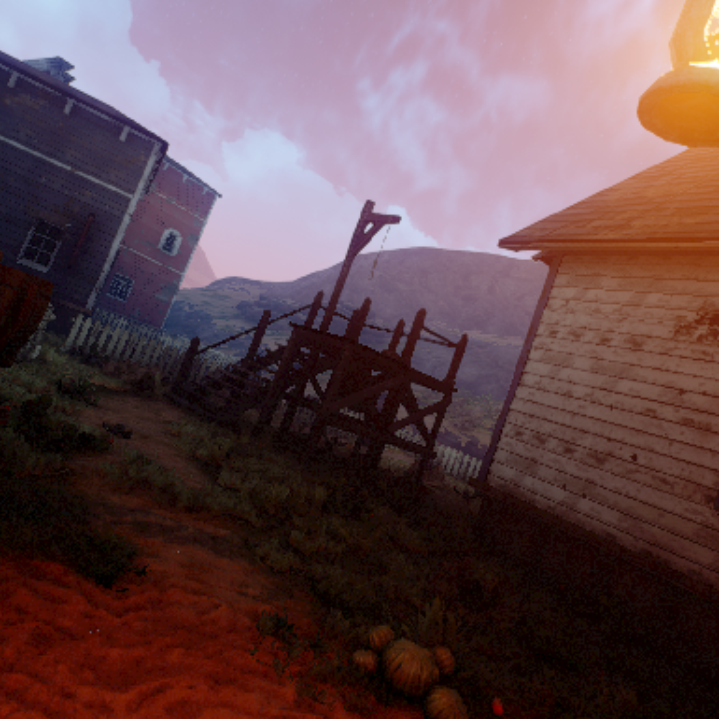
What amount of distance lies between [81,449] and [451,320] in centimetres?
6625

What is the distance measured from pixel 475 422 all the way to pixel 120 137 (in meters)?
23.1

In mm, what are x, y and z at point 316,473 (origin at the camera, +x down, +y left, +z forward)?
(1954, 759, 10551)

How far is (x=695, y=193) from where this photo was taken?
9487mm

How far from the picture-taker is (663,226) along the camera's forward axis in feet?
27.4

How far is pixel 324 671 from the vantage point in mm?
3534

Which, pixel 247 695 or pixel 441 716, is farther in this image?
pixel 441 716

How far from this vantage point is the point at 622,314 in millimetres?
8661

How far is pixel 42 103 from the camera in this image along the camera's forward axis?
1818cm

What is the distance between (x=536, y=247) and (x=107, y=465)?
723 centimetres

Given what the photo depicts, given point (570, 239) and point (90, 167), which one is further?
point (90, 167)

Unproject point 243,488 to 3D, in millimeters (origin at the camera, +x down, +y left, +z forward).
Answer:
(1473, 1350, 7019)

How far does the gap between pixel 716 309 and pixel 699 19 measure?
7554 mm

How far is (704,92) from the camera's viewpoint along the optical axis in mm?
1171

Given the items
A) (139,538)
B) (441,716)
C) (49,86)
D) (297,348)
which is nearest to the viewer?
(441,716)

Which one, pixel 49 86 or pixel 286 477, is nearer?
pixel 286 477

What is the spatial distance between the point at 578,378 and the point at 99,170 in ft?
55.1

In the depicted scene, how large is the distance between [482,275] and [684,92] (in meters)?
80.4

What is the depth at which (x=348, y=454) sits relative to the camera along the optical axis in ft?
50.3

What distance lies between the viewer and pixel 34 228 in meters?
18.5

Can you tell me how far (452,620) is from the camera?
4.05 meters

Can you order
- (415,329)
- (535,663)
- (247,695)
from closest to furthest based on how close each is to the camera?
(247,695) < (535,663) < (415,329)

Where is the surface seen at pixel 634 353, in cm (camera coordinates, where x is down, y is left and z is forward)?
(-10, -380, 833)
